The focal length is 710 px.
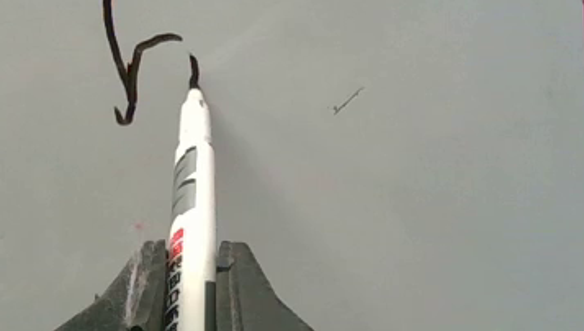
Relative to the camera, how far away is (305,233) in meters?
0.223

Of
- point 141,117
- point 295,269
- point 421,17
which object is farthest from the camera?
point 295,269

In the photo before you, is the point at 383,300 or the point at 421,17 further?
the point at 383,300

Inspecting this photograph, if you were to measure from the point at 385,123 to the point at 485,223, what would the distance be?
44 millimetres

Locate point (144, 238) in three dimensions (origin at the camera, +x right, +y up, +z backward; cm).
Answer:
(-4.9, -2.4, -23.1)

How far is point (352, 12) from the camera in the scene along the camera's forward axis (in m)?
0.186

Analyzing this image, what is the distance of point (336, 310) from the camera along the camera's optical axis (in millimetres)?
238

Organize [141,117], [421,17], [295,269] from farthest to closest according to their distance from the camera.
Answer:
[295,269] > [141,117] > [421,17]

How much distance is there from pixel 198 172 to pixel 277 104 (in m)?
0.046

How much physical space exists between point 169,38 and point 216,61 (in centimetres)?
1.5

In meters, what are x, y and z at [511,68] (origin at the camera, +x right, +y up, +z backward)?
(0.056, 0.025, -0.189)

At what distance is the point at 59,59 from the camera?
0.201 m

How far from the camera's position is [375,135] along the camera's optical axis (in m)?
0.203

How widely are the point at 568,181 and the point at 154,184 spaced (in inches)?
4.76

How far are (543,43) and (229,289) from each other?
11.6 centimetres

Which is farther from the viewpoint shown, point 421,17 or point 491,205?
point 491,205

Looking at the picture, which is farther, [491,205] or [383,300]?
[383,300]

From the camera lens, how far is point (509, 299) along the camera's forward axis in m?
0.227

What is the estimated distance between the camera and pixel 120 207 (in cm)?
22.6

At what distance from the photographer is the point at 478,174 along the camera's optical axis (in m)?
0.206

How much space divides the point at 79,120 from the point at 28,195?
36mm

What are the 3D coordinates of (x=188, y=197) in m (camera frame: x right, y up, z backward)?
(-0.023, -0.007, -0.156)

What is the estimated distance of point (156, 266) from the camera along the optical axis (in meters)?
0.124
